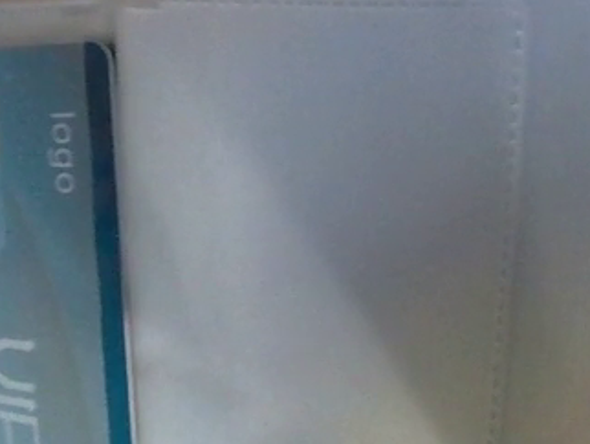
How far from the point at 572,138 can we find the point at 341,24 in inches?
1.25

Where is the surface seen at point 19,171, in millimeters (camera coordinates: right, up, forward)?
(-41, 7, 114)

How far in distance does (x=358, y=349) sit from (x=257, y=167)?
0.091 ft

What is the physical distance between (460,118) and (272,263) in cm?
3.2

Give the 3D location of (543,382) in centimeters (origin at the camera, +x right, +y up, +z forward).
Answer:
(3.1, -2.0, 8.7)

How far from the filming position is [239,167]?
99 millimetres

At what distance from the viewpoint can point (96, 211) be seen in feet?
0.359

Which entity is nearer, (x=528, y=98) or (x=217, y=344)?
(x=528, y=98)

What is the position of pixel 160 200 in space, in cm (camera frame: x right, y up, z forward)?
(-1.9, 0.3, 10.5)

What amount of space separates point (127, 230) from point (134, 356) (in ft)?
0.062

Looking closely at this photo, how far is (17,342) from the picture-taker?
118mm

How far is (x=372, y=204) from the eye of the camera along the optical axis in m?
0.093

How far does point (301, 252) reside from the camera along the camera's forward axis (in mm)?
97

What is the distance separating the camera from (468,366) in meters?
0.090

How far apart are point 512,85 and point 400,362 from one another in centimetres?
3.8

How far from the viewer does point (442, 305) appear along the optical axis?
0.091 metres

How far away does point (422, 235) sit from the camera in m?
0.091

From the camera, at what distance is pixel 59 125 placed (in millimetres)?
110

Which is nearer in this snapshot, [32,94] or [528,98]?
[528,98]

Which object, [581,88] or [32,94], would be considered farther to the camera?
[32,94]
